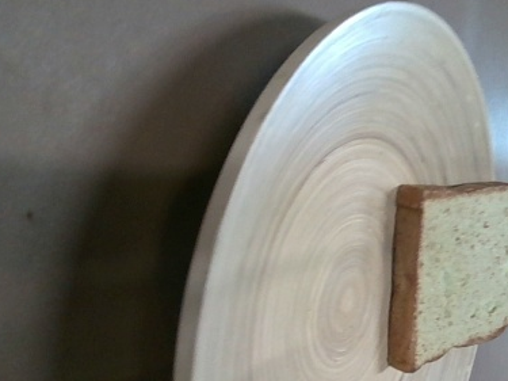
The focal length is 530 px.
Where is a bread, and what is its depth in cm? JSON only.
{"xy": [466, 240], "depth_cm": 33.0}
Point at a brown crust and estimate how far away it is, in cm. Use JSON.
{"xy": [409, 195], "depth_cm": 30.5}
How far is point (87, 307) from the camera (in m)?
0.173
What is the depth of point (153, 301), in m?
0.197
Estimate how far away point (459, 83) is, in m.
0.299
